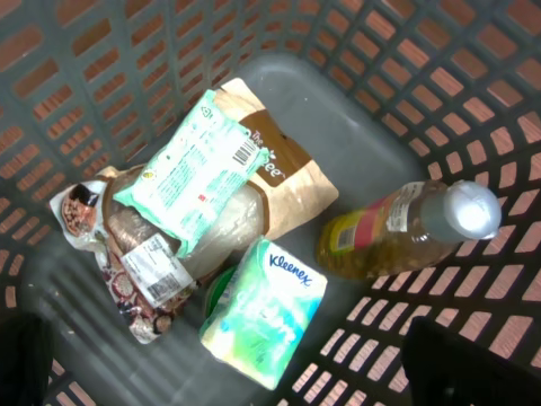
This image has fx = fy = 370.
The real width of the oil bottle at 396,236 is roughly 0.049 m.
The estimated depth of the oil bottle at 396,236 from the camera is 0.224 m.
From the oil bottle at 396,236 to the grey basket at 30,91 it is 0.222 m.
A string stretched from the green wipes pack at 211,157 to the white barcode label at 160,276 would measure 0.104 m.
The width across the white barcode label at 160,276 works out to 0.037 m.
